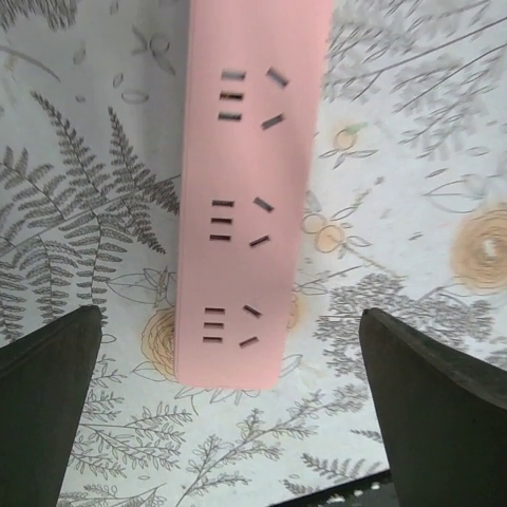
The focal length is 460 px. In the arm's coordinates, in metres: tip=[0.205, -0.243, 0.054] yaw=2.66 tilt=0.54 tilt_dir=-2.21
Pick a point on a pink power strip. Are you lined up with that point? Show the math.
Pink power strip: pixel (256, 37)
Going straight down, the gripper lands at: (226, 287)
Error right in the image ≈ 0.010 m
Error up in the image ≈ 0.085 m
Image right, in the arm's axes = (cos(yaw), sin(yaw)) = (cos(2.66), sin(2.66)) = (-0.886, 0.463)
Image up, in the arm's axes = (-sin(yaw), cos(yaw)) = (-0.463, -0.886)
Move = error right · image right + error up · image up = 0.010 · (-0.886, 0.463) + 0.085 · (-0.463, -0.886) = (-0.048, -0.071) m
New position = tip + move = (0.205, -0.243) + (-0.048, -0.071) = (0.157, -0.314) m
Distance to move = √((-0.048)² + (-0.071)²) = 0.086 m
Lined up (within 0.02 m)? 0.086 ≥ 0.02, so no
